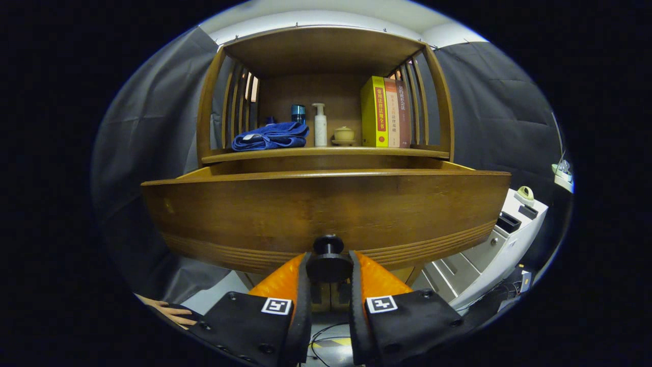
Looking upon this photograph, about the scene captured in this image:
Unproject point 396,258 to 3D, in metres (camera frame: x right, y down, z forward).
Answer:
(0.073, 0.086, 0.159)

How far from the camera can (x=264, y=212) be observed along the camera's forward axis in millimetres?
137

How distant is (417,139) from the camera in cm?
43.1

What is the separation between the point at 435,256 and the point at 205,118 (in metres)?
0.50

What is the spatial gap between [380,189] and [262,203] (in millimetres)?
101

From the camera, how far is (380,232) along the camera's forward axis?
14.8 centimetres

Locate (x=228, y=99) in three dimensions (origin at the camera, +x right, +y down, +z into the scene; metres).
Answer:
(-0.289, -0.298, 0.341)

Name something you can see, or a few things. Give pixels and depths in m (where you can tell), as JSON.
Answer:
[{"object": "small lidded jar", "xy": [343, 135], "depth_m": 0.542}, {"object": "dark round knob", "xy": [328, 257]}, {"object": "white pump bottle", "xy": [320, 125], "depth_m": 0.561}, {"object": "white appliance", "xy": [501, 237]}, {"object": "countertop", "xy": [326, 151], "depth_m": 0.287}, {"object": "folded blue cloth", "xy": [271, 136], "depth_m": 0.357}]

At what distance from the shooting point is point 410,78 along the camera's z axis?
381 mm

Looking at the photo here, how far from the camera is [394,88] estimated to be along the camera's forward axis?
16.20 inches

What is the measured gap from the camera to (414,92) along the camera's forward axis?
39.6 cm

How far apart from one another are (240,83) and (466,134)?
1.39m

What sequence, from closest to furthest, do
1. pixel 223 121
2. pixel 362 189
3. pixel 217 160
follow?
pixel 362 189
pixel 217 160
pixel 223 121

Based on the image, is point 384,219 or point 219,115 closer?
point 384,219

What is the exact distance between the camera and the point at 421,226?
0.15 metres

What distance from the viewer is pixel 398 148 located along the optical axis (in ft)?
1.06

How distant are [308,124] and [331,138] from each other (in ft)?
0.37

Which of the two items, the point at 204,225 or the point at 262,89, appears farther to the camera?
the point at 262,89
